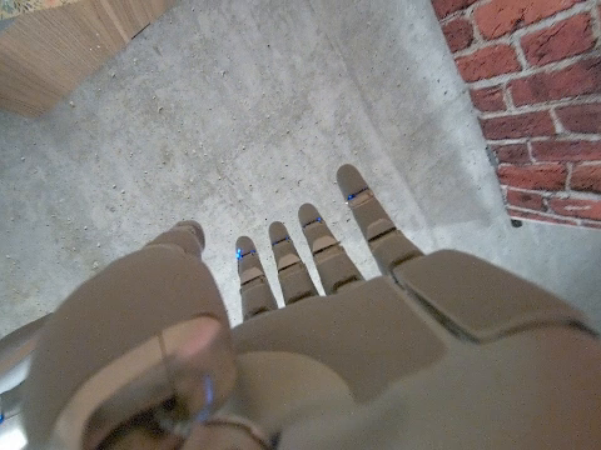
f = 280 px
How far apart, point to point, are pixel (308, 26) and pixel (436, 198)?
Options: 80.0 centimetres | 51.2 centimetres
51.2 centimetres
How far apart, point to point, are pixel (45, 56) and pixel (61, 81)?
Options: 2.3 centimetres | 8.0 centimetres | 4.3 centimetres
8.0 centimetres
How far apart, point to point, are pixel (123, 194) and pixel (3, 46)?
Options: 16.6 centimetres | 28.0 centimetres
28.0 centimetres
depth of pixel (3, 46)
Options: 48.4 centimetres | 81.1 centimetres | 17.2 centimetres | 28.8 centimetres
28.8 centimetres
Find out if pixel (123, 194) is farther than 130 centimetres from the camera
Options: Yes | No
No
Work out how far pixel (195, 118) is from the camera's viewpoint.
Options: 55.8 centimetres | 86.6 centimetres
55.8 centimetres
